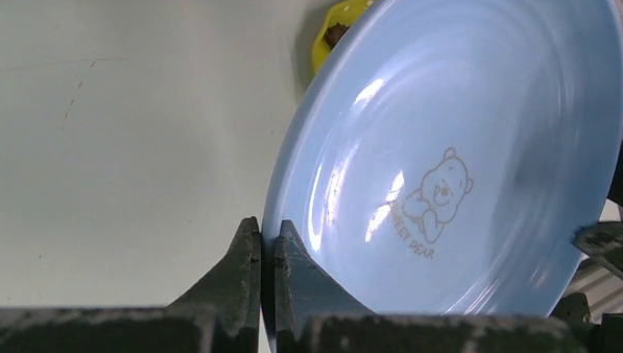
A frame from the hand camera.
Give me the range from the camera to the spot at pixel x=561, y=304. (in centimetres) Reply in plain English.

I'd estimate 56.5cm.

Depth of the spot at pixel x=168, y=297 from the viewer (centimetres)? Reply in plain English.

Close to 34.9cm.

How far from the camera would you say the spot at pixel x=571, y=174 is (centimetres)? Reply in plain English.

It's about 23.6cm away.

Give the depth of the spot at pixel x=415, y=264 relative to the camera. (in centimetres) Reply in plain English.

It's 20.5cm away.

Work out how far the spot at pixel x=201, y=70 is from the spot at pixel x=603, y=122. (in centimetres) Reply in plain English.

Looks like 29.2cm.

How far would I have to move to get from the spot at pixel x=79, y=204 to the spot at pixel x=561, y=304 in a straight line (centimetres)? Reply in plain English.

Around 54.9cm, point to point.

